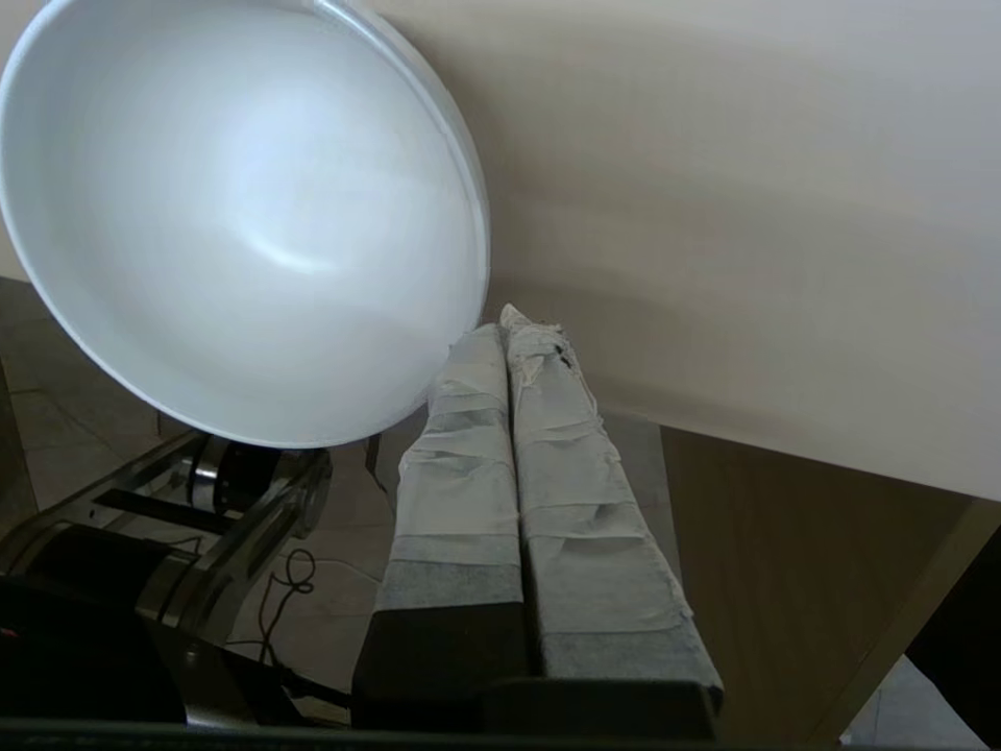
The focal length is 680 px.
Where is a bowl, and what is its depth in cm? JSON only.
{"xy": [238, 208], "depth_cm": 18.8}
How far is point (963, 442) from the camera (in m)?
0.22
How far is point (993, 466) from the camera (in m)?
0.22
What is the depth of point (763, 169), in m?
0.18
